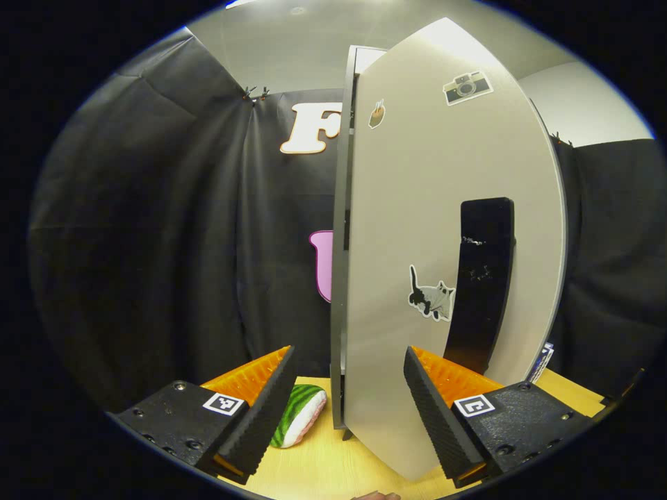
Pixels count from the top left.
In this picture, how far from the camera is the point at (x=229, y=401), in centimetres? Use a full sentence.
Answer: The point at (x=229, y=401) has a depth from the camera of 6.1 centimetres.
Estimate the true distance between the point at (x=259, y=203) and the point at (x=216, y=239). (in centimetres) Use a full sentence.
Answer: The estimated distance from the point at (x=216, y=239) to the point at (x=259, y=203) is 19.7 centimetres.
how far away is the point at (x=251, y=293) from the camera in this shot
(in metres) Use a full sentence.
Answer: The camera sees the point at (x=251, y=293) at a depth of 0.703 metres.
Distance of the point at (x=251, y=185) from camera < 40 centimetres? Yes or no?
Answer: No.
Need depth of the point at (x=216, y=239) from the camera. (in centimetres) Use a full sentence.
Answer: The point at (x=216, y=239) has a depth from the camera of 60.9 centimetres.
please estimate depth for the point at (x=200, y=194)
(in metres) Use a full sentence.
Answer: The estimated depth of the point at (x=200, y=194) from the camera is 0.529 metres.
